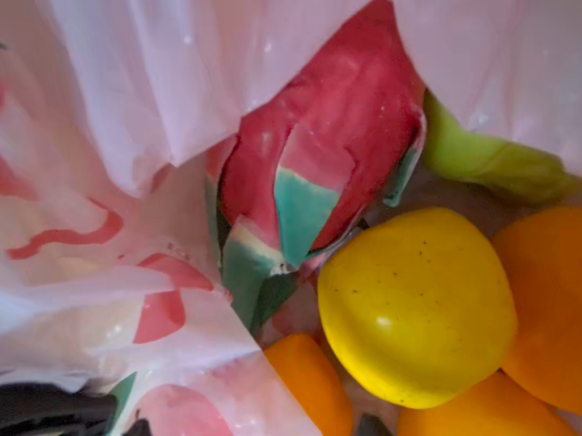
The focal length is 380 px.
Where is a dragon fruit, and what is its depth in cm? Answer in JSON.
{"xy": [313, 155], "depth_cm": 13.9}
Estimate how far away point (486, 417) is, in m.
0.15
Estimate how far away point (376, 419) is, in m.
0.09
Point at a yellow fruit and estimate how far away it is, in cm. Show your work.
Pixel: (415, 297)
Opposite edges: (336, 355), (499, 262)
Span in pixels = sqrt((499 - 336)^2 + (355 - 262)^2) = 188 px
Actual span: about 6.8 cm
Depth = focal length * actual span / span in pixels = 380 * 6.8 / 188 = 13.7 cm
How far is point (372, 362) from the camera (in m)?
0.14
